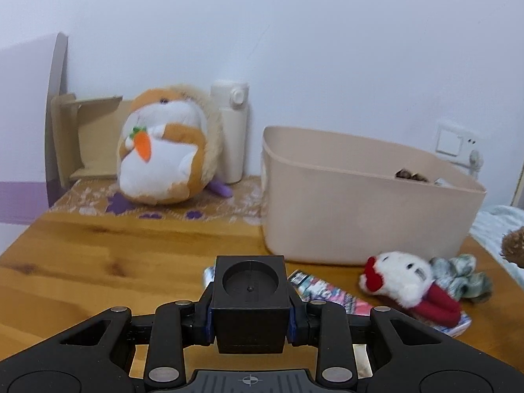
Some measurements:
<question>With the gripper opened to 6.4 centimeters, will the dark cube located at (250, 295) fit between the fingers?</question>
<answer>Yes.</answer>
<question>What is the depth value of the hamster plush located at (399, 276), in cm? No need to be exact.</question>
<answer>Roughly 25 centimeters.</answer>
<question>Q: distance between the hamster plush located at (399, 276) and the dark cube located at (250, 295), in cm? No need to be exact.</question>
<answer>Roughly 19 centimeters.</answer>
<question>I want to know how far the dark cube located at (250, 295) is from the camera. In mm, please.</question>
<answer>Roughly 117 millimeters.</answer>
